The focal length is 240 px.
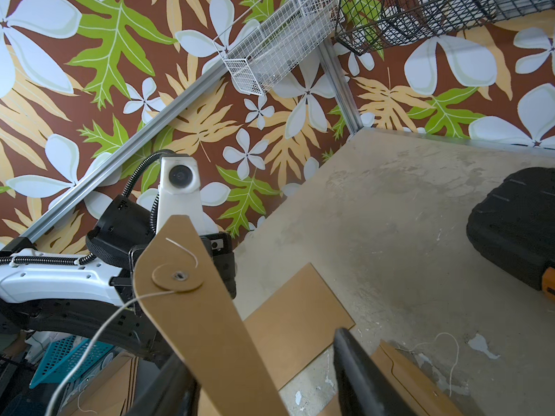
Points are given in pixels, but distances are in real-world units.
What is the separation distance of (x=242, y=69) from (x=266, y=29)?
0.169 m

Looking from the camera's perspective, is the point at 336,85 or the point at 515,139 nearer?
the point at 515,139

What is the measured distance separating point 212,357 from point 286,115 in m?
0.762

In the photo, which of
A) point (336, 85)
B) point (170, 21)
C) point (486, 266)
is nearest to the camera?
point (486, 266)

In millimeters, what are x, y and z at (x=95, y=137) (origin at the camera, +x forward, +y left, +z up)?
(562, 448, 161)

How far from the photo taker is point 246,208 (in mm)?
817

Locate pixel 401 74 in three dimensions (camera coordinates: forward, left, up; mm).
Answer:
(612, -311, 315)

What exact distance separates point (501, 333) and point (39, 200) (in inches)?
36.33

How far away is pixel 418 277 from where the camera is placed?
1.391 feet

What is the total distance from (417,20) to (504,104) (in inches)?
8.98

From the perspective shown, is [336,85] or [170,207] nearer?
[170,207]

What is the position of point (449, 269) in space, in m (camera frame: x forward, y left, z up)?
(0.406, -0.283, -0.095)

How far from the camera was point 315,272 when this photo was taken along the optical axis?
0.547 meters

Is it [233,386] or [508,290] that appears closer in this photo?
[233,386]

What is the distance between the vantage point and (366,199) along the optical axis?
60.5cm

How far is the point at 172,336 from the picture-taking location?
8.0 cm

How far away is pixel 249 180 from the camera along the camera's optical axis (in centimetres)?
78.7

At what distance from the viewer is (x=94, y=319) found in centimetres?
39.6

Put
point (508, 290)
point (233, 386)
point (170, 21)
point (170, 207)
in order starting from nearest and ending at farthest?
point (233, 386), point (170, 207), point (508, 290), point (170, 21)

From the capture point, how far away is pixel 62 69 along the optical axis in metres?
0.494

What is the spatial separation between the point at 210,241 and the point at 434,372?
34.4 centimetres

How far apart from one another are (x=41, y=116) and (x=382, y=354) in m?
0.809

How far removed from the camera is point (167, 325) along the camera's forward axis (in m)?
0.083
